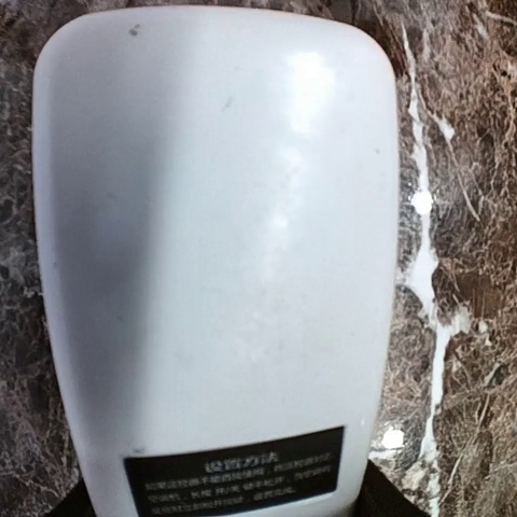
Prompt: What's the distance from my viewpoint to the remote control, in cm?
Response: Approx. 4.8 cm.

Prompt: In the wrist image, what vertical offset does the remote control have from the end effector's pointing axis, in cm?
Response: Up: 6.9 cm.

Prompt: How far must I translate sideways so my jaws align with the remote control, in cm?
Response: Left: 0.4 cm.

